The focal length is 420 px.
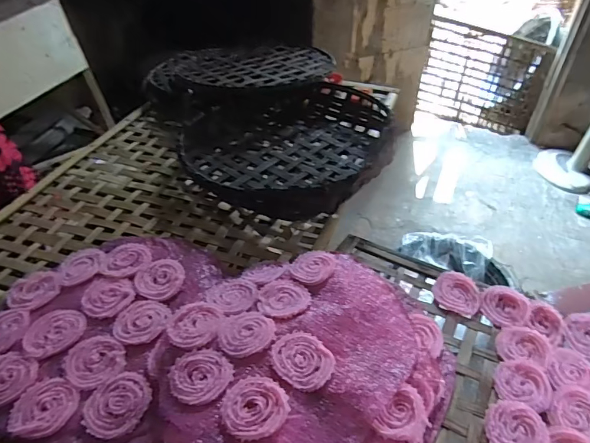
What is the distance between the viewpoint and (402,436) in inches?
18.50

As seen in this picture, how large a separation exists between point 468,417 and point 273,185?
54.1cm

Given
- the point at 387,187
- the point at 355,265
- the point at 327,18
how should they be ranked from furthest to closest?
the point at 387,187, the point at 327,18, the point at 355,265

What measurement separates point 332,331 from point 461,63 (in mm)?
2227

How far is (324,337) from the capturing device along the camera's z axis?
0.557 m

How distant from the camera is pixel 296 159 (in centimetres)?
90.4

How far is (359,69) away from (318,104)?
1122mm

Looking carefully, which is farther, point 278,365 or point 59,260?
point 59,260

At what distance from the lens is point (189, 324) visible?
58.6 centimetres

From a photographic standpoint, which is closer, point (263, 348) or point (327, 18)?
point (263, 348)

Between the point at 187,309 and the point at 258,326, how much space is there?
11.6 centimetres

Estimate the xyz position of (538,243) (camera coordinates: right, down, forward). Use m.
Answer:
(1.121, 0.099, 1.831)

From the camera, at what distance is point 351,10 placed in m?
1.856

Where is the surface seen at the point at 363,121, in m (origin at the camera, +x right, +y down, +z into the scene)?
(0.164, -0.231, 0.984)

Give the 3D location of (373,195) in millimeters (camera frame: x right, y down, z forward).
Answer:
(394, -126, 2038)

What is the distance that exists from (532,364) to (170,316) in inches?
20.35

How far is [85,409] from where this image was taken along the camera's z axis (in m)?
0.533

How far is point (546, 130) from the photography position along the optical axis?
2219mm

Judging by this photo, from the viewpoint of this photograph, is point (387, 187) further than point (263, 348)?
Yes

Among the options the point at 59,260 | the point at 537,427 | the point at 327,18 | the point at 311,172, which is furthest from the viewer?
the point at 327,18

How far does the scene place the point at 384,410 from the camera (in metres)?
0.489

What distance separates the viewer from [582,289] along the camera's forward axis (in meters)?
1.446

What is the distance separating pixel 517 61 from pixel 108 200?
7.347ft
